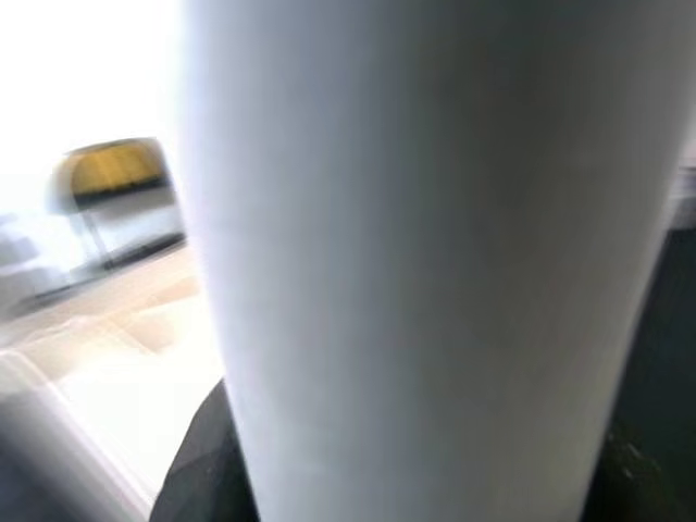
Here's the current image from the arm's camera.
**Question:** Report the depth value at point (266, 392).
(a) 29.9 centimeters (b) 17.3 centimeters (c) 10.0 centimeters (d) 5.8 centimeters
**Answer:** d

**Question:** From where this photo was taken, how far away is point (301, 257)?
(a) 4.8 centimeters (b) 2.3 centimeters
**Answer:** a

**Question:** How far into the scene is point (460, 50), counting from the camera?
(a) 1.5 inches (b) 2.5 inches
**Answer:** a

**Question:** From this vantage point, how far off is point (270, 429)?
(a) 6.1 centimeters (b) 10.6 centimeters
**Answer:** a

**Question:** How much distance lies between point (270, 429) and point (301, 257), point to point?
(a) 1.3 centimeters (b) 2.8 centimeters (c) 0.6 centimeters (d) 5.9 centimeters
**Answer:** b

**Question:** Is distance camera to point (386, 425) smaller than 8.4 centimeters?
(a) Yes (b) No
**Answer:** a

